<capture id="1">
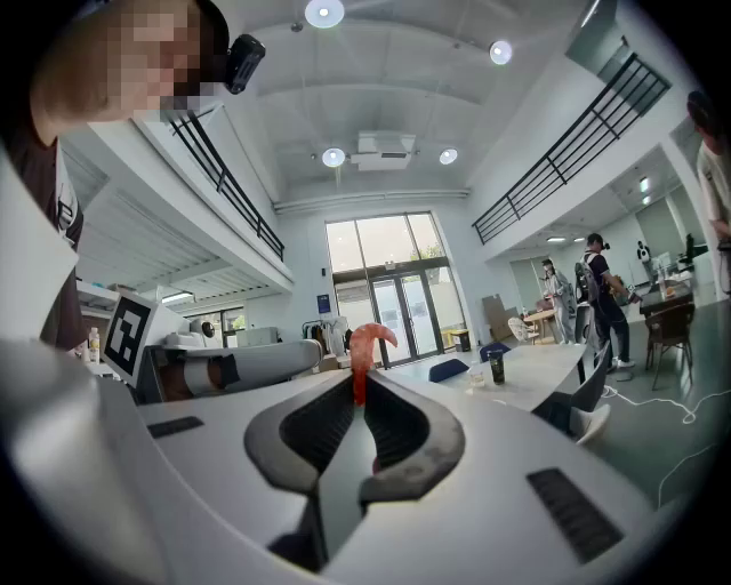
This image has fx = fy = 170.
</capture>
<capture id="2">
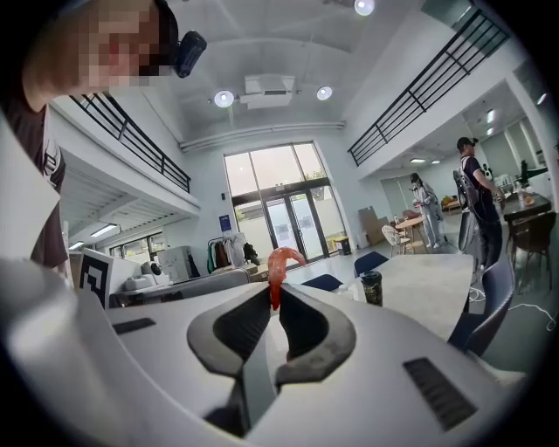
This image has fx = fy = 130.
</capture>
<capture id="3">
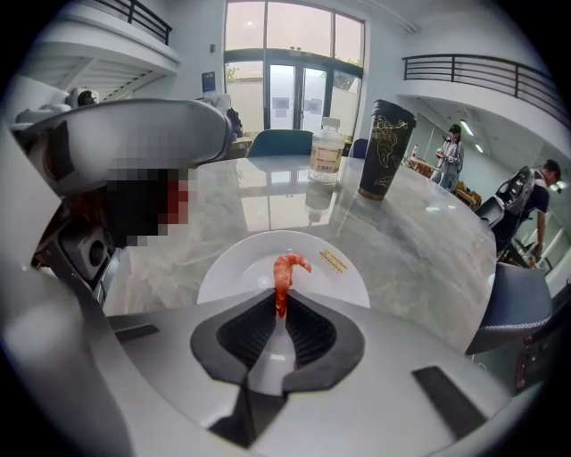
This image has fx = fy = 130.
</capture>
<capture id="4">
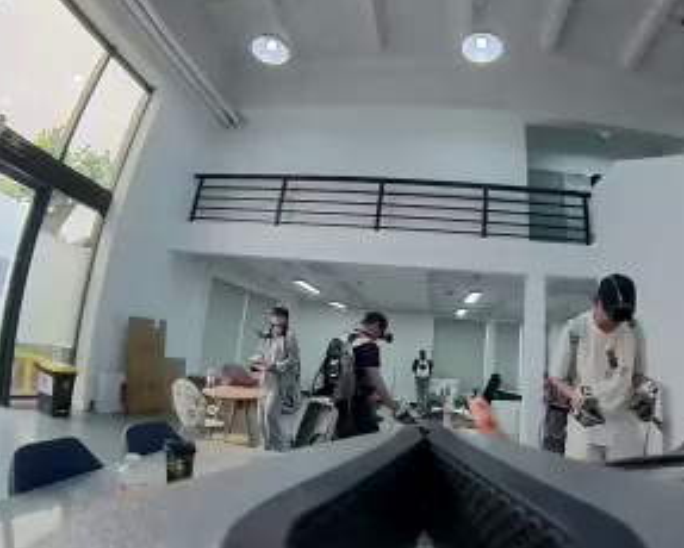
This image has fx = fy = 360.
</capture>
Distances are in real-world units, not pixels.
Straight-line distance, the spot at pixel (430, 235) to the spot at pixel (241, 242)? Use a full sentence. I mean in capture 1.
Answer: Measured in 3D, the distance from the spot at pixel (430, 235) to the spot at pixel (241, 242) is 5.12 m.
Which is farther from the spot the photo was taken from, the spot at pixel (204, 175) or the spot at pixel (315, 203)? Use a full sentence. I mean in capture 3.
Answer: Given the spot at pixel (204, 175) and the spot at pixel (315, 203), the farther one from the lens is the spot at pixel (204, 175).
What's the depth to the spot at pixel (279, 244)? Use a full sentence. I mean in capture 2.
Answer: The camera is separated from the spot at pixel (279, 244) by 4.18 m.
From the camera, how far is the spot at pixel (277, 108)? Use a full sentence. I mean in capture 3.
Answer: The z-distance from the camera to the spot at pixel (277, 108) is 2.77 m.
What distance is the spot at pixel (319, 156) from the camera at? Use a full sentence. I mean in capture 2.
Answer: The estimated depth of the spot at pixel (319, 156) from the camera is 4.78 m.
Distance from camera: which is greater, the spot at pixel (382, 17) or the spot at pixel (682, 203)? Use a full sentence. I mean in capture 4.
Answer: Of the spot at pixel (382, 17) and the spot at pixel (682, 203), the one farther from the camera is the spot at pixel (382, 17).
